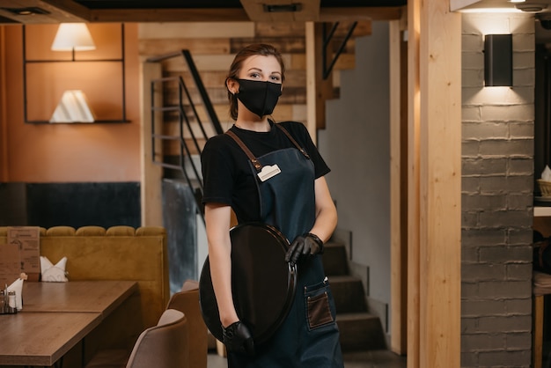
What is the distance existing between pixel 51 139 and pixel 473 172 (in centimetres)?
465

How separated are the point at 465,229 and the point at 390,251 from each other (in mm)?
1590

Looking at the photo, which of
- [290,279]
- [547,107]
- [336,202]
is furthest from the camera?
[336,202]

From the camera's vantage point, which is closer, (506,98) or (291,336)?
(291,336)

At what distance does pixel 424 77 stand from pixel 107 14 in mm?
2247

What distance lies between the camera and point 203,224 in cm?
552

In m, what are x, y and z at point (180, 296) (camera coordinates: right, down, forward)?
(-0.38, 0.45, 3.21)

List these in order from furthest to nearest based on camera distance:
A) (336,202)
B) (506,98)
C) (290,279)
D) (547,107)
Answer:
(336,202)
(547,107)
(506,98)
(290,279)

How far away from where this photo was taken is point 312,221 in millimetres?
2400

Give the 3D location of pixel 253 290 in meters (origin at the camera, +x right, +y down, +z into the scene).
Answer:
(-0.06, 0.31, 2.30)

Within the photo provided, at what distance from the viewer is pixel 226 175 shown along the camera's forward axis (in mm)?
2271

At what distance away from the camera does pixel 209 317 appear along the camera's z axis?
238cm

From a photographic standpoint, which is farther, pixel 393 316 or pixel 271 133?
pixel 393 316

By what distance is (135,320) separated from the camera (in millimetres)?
3957

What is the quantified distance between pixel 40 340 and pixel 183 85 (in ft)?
11.7

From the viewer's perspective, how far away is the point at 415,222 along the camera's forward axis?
14.1 feet

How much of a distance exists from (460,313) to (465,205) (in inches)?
21.2

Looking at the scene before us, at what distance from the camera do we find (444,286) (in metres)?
3.84

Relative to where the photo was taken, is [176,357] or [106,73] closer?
[176,357]

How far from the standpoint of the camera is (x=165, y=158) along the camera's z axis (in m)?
7.30

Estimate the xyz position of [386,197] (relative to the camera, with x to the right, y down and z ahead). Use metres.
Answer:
(0.77, 0.09, 5.49)

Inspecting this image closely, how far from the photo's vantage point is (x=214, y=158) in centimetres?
228

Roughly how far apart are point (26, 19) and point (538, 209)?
3.08 m
